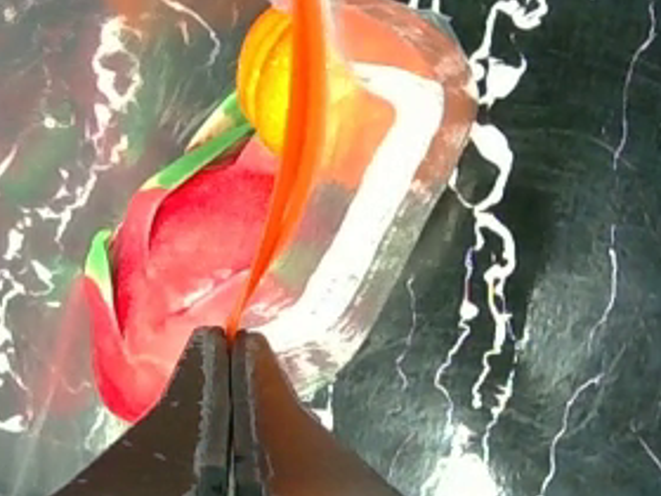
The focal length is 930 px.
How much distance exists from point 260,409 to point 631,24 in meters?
0.326

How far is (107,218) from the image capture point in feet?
1.358

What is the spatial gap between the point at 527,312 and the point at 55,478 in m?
0.228

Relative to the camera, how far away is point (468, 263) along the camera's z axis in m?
0.397

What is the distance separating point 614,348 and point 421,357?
78mm

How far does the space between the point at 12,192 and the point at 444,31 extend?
0.692 ft

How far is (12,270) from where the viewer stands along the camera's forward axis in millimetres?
427

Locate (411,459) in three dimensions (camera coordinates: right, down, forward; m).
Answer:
(0.034, 0.090, 0.401)

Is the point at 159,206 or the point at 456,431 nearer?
the point at 159,206

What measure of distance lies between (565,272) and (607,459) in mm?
77

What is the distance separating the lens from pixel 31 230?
425mm

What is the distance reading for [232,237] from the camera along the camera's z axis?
0.326 metres

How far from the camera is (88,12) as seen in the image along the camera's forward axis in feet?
1.356

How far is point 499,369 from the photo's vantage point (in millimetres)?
395

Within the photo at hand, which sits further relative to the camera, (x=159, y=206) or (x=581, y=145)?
(x=581, y=145)

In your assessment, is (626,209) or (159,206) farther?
(626,209)

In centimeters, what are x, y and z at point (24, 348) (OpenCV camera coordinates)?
(-14.5, 4.8, 42.7)

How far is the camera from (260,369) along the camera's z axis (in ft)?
0.406

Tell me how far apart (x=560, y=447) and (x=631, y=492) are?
0.105 ft

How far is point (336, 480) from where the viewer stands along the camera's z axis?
87 mm

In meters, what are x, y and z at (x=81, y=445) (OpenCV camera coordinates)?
(-0.116, 0.092, 0.422)
